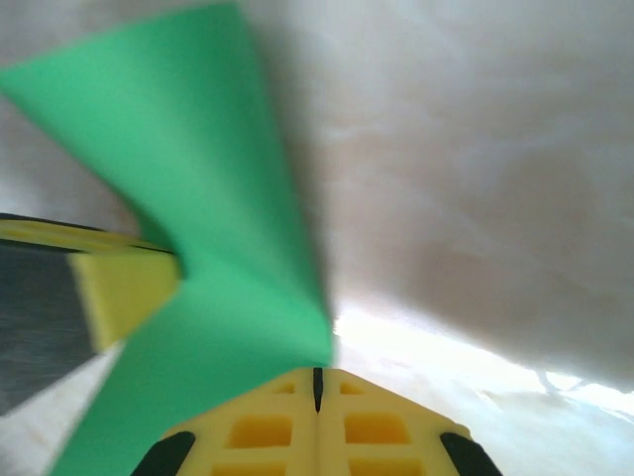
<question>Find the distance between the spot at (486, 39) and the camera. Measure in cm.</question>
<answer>8.8</answer>
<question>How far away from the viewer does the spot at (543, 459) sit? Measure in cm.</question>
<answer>10.4</answer>
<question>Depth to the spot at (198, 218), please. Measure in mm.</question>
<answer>146</answer>
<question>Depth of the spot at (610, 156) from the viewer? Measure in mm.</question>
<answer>82</answer>
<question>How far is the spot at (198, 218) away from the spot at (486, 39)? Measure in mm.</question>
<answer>108</answer>
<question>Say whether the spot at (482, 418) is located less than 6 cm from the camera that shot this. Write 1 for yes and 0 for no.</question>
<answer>0</answer>
